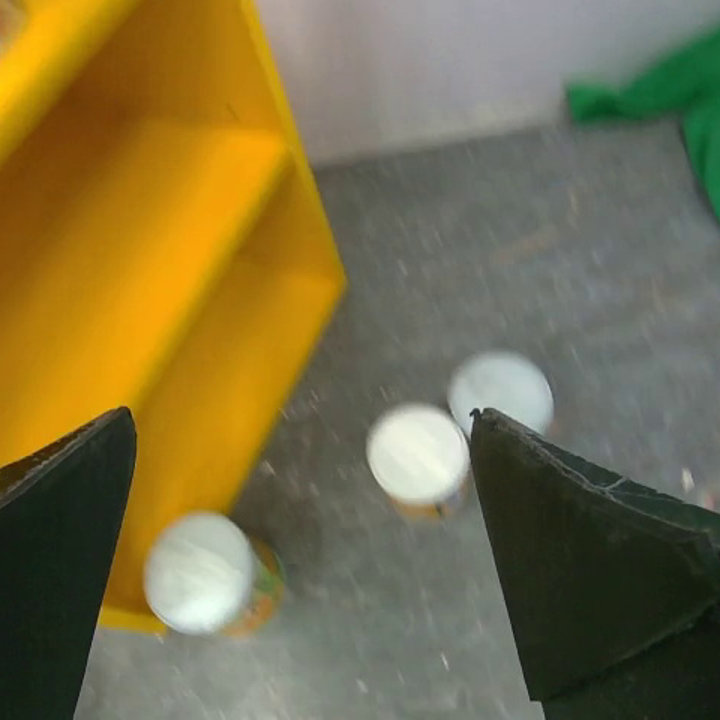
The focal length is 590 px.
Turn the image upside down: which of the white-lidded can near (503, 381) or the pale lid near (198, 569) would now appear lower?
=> The white-lidded can.
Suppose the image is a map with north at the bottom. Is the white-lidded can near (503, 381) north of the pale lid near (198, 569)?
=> No.
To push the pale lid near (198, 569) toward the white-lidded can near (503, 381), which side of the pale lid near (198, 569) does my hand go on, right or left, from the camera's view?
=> Left.
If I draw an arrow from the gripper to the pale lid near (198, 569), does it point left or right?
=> Left.
